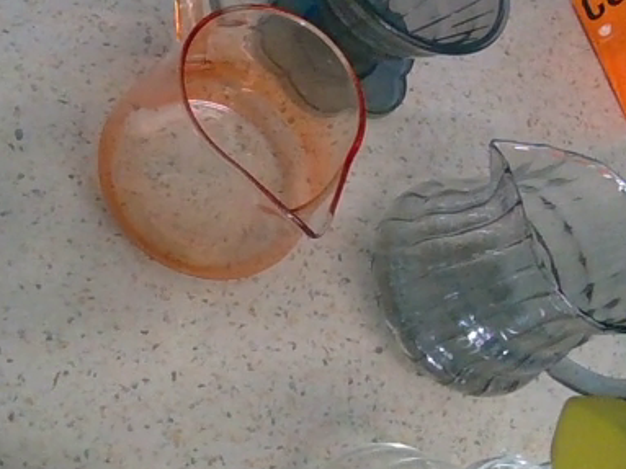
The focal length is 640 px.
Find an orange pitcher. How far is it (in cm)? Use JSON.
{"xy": [241, 138], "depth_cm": 32.3}
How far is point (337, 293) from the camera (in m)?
0.31
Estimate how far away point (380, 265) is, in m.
0.30
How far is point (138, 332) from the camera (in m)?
0.27
